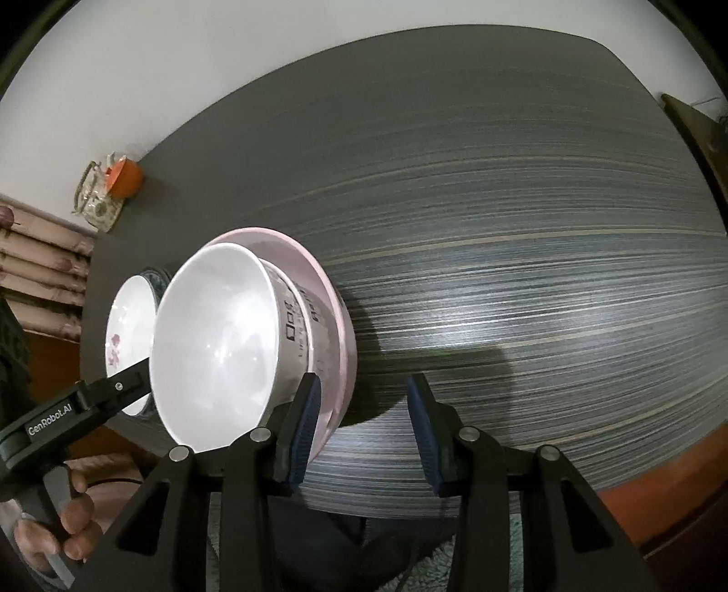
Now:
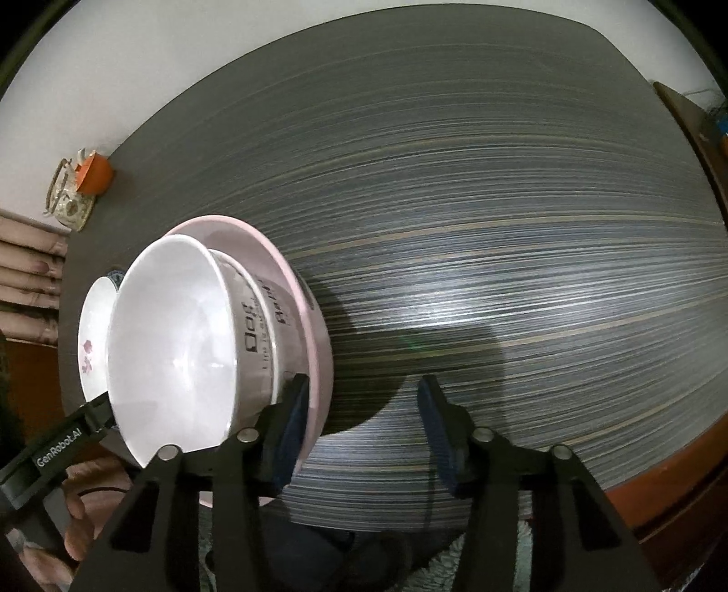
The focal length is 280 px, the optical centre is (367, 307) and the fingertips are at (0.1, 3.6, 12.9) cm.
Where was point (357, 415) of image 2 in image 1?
[376, 407]
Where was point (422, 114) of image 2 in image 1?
[440, 137]
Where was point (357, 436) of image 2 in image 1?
[374, 426]
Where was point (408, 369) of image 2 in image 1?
[421, 365]
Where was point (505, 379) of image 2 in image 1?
[508, 377]
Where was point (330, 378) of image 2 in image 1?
[354, 373]
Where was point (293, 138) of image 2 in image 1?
[321, 157]
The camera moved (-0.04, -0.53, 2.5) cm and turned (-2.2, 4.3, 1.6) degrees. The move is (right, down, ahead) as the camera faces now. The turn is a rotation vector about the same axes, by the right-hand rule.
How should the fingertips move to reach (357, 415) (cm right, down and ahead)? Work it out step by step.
Same point in image 1: (376, 407)
Lens distortion: small
Corrected for the turn = (376, 407) rotated by (2.2, -4.3, -1.6) degrees = (358, 395)
Shift in y = 395 - 415 = -20 px
Pixels from centre = 395 - 307 = 88 px
Depth = (focal length × move down - pixels from centre × move ahead) / shift = (280 × (-0.53) - 88 × 2.5) / (-20) = (-148.4 - 220) / (-20) = -368.4 / (-20) = 18.4 cm
Right of the camera ≈ -0.7 cm
Down from the camera ≈ 7.5 cm
Offset = (right, down, depth) - fingertips = (-0.7, 7.5, 18.4) - (0.1, 3.6, 12.9) = (-0.8, 3.9, 5.5) cm
Between the fingers? no
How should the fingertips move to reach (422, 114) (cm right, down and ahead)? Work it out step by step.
Same point in image 1: (440, 137)
Lens distortion: too large to triangulate
Depth by eye ≈ 18.8 cm
Right of the camera ≈ 4.6 cm
Down from the camera ≈ -15.9 cm
Offset = (right, down, depth) - fingertips = (4.6, -15.9, 18.8) - (0.1, 3.6, 12.9) = (4.5, -19.5, 5.9) cm
Between the fingers? no
